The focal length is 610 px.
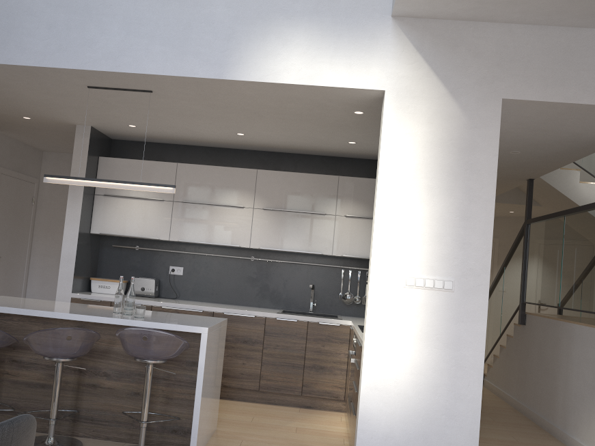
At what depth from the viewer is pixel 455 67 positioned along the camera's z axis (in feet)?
13.1

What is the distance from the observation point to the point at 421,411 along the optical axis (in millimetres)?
3820

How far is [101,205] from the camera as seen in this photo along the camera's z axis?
6135 millimetres

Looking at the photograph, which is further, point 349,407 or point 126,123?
point 126,123

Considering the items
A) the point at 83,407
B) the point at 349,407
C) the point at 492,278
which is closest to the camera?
the point at 83,407

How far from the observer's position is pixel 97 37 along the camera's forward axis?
4.11 metres

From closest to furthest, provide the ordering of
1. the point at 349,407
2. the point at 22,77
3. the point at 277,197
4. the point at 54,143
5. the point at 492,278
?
1. the point at 22,77
2. the point at 349,407
3. the point at 277,197
4. the point at 54,143
5. the point at 492,278

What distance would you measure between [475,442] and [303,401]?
2.16 m

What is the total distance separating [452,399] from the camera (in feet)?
12.5

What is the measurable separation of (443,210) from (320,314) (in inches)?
99.9

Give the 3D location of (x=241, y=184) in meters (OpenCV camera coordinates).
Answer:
(-0.57, -0.39, 6.09)

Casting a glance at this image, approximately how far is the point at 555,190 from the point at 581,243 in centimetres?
286

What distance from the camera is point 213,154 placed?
6455 millimetres

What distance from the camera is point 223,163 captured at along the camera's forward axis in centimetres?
644

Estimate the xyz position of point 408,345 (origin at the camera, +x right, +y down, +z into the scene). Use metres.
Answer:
(0.70, 0.77, 3.86)

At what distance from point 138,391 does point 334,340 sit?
2109 millimetres

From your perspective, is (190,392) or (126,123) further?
(126,123)

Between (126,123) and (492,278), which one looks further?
(492,278)

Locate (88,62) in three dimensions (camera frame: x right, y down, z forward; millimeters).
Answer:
(-1428, -1097, 4099)

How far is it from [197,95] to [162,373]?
6.63 ft

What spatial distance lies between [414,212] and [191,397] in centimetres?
194

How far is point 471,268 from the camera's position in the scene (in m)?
3.88

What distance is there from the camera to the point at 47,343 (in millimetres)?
3720
